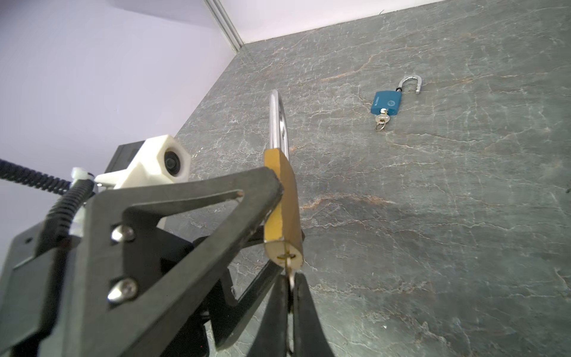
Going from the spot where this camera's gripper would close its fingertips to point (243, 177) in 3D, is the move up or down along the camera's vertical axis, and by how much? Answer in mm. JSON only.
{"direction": "up", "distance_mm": 48}

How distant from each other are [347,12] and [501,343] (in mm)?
610

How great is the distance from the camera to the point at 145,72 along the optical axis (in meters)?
0.557

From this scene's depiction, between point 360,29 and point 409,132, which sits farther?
point 360,29

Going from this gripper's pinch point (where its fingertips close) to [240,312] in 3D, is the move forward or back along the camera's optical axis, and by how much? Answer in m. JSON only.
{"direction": "forward", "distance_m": 0.027}

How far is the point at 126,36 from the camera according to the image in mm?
515

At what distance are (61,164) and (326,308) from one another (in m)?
0.637

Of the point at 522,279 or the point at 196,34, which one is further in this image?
the point at 196,34

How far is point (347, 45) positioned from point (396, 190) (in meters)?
0.342

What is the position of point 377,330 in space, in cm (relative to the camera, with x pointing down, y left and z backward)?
(14.4, -8.6, -19.3)

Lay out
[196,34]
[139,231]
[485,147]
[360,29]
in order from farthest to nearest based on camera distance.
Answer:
[196,34] > [360,29] > [485,147] > [139,231]

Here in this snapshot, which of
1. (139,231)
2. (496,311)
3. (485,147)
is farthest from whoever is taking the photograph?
(485,147)

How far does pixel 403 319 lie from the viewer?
189 millimetres

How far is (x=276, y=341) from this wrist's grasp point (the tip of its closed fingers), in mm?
40

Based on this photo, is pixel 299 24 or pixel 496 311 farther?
pixel 299 24

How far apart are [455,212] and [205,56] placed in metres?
0.771

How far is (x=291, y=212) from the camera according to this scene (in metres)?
0.097

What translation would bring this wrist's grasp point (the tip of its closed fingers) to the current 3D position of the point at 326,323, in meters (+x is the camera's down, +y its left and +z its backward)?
(0.101, -0.041, -0.119)

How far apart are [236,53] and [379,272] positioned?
29.29 inches

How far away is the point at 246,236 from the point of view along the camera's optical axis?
8.0 centimetres

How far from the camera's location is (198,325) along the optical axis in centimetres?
11.2

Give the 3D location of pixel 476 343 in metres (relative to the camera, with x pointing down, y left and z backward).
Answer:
(0.132, -0.153, -0.164)

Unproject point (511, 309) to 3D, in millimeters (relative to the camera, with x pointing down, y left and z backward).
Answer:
(107, -183, -164)

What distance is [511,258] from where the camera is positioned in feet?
0.584

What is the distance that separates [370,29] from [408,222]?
40.5cm

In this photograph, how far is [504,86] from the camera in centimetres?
25.4

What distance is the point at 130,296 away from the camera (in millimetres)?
67
